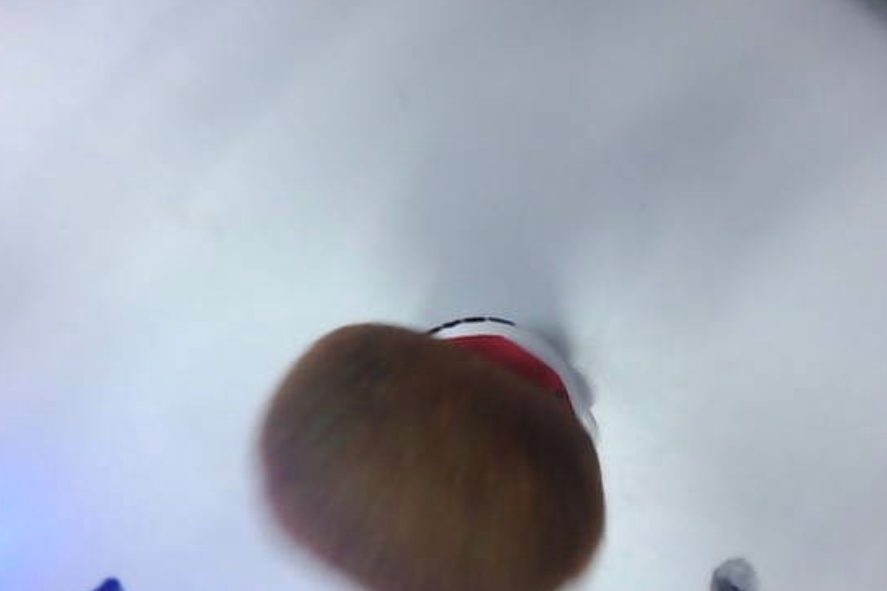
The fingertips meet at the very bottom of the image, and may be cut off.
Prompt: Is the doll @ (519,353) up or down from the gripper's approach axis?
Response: Down.

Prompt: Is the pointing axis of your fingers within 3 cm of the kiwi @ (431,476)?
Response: Yes.

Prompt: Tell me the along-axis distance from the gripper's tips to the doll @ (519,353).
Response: Roughly 9.6 cm.

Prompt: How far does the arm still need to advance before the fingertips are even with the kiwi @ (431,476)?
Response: Roughly 3.3 cm.

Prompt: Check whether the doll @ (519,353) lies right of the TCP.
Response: Yes.

